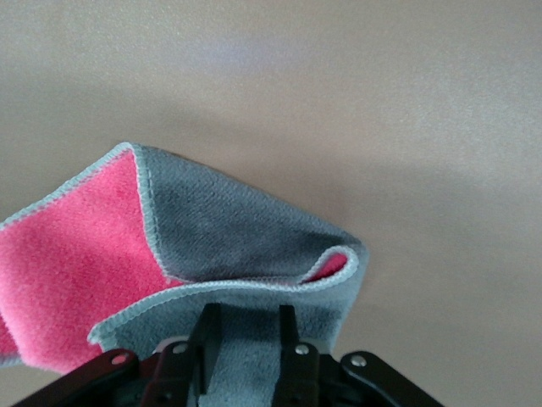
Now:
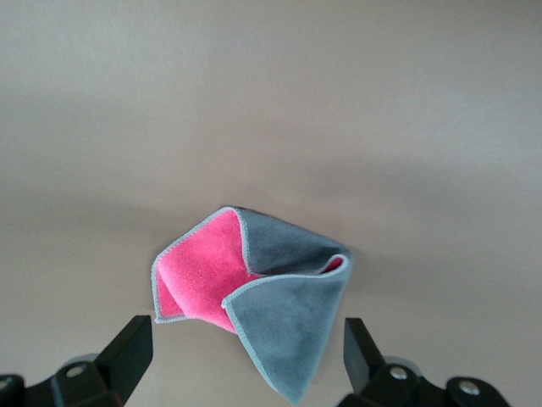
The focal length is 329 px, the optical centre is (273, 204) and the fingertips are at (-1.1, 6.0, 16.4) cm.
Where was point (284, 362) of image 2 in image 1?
out of view
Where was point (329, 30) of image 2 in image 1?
out of view
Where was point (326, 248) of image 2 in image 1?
[316, 236]
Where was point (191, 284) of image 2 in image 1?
[39, 294]
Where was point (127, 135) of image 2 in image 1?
out of view
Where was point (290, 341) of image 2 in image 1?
out of view
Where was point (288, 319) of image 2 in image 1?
[237, 369]
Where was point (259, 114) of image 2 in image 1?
out of view
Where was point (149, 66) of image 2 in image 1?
out of view
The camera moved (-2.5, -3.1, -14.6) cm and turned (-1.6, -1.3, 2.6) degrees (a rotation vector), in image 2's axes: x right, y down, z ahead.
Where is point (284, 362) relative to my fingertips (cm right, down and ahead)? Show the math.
In image 1: out of view, so can't triangulate
Depth by eye ≈ 31.2 cm
Right of the camera = (x - centre x) * depth / focal length = (284 - 273) * 31.2 / 329 = 1.0 cm
Down from the camera = (y - centre y) * depth / focal length = (362 - 204) * 31.2 / 329 = 15.0 cm
Offset = (right, down, depth) - fingertips = (1.0, 15.0, 31.2) - (-1.1, 6.0, 16.4) = (2.1, 9.0, 14.8) cm
Would the fingertips close on that exact spot? no
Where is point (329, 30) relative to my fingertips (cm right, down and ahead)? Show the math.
In image 1: out of view, so can't triangulate
Depth by eye ≈ 26.1 cm
Right of the camera = (x - centre x) * depth / focal length = (329 - 273) * 26.1 / 329 = 4.4 cm
Down from the camera = (y - centre y) * depth / focal length = (30 - 204) * 26.1 / 329 = -13.8 cm
Offset = (right, down, depth) - fingertips = (4.4, -13.8, 26.1) - (-1.1, 6.0, 16.4) = (5.5, -19.8, 9.7) cm
Would the fingertips close on that exact spot? no
